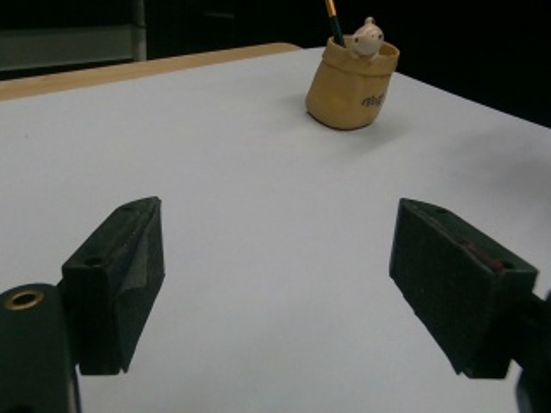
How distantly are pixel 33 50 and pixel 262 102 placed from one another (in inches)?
54.55

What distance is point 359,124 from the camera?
400 mm

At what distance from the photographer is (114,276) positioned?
66 mm

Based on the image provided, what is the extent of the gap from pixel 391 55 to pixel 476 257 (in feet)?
1.128

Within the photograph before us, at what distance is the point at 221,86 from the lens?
0.445 metres

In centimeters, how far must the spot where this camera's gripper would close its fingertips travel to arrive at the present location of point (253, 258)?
12.2

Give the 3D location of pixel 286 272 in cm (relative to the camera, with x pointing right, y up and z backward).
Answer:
(0.6, -4.0, -22.8)

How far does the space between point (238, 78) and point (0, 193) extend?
32.5 cm

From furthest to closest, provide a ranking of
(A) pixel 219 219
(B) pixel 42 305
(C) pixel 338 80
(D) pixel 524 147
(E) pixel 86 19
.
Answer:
(E) pixel 86 19 > (D) pixel 524 147 > (C) pixel 338 80 > (A) pixel 219 219 > (B) pixel 42 305

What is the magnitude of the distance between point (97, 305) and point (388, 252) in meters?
0.226

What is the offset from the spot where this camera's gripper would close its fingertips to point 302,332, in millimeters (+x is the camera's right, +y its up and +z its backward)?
(14, -60, -84)

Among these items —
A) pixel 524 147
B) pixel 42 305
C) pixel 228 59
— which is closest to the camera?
pixel 42 305

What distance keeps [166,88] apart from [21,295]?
0.389 metres

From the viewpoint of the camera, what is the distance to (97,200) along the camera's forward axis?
0.244 metres

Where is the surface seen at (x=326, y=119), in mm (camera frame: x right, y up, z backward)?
(51, 90, -391)

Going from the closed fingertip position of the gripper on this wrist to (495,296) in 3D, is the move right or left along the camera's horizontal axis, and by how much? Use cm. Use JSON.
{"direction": "right", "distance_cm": 4.0}

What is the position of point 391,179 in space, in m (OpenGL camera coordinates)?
(0.102, 0.024, -0.341)

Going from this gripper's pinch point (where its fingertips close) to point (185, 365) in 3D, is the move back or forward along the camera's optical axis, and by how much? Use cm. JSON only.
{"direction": "forward", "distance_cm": 5.5}

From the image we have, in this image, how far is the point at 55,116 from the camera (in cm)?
32.0

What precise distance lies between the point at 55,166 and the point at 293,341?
0.697 feet

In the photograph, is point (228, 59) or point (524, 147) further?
point (228, 59)

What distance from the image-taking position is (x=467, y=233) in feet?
0.280

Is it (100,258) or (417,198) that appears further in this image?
(417,198)

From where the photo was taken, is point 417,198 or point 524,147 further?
point 524,147

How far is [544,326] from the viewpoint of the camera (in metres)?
0.069

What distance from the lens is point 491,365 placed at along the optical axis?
0.252 feet

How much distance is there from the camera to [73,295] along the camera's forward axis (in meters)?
0.065
